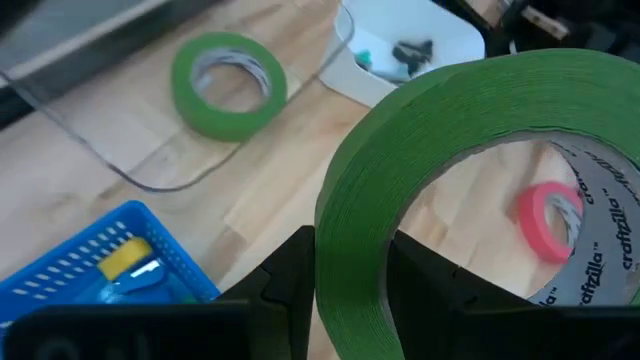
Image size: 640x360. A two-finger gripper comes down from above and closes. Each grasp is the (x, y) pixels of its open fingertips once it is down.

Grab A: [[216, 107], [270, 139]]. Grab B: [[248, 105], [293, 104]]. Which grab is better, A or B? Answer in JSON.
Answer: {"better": "B", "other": "slips"}

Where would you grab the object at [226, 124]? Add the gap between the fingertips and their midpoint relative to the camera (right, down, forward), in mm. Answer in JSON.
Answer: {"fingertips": [[167, 70], [210, 81]], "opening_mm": 45, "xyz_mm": [-142, -115, 346]}

